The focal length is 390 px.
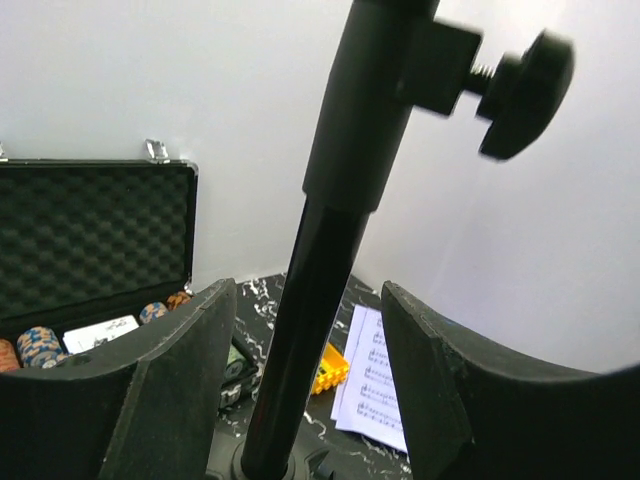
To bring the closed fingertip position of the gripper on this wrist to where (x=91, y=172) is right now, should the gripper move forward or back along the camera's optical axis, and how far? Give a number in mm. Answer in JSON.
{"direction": "forward", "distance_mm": 332}

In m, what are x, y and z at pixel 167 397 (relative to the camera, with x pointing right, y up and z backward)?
(-0.029, -0.031, -0.078)

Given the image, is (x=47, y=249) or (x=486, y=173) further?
(x=486, y=173)

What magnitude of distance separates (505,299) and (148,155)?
0.62 metres

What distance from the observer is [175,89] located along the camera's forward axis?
1.710ft

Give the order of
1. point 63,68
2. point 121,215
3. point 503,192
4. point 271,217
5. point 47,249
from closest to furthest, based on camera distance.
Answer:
point 63,68
point 47,249
point 121,215
point 503,192
point 271,217

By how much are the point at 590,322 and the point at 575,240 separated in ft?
0.41

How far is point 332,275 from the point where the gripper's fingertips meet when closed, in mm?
36

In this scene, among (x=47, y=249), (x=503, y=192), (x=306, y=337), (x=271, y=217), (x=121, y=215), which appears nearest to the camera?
(x=306, y=337)

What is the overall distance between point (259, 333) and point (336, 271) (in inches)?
21.66

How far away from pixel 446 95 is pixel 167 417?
0.10 metres

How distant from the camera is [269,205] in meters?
0.73

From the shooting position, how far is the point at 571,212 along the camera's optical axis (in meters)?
0.59

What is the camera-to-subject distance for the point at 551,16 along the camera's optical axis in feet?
1.89

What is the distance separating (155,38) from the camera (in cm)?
47.7

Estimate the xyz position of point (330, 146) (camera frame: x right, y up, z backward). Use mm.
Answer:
(5, 25, -103)

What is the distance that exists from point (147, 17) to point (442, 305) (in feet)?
2.21

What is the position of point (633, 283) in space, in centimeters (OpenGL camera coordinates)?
(45.3, -5.7, -54.7)

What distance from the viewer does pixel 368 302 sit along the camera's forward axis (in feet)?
2.65

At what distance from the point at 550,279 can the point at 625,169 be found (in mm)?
190

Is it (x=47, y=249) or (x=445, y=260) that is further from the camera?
(x=445, y=260)

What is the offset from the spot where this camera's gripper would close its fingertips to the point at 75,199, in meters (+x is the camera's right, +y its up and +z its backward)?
(-0.292, 0.072, -0.332)

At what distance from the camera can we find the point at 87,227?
50.6 centimetres

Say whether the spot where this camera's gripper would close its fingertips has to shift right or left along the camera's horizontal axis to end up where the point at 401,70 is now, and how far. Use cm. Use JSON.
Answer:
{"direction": "right", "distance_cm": 2.3}

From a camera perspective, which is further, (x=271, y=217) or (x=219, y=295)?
(x=271, y=217)

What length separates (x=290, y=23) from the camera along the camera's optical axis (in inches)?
23.22

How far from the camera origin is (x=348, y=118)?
0.322 feet
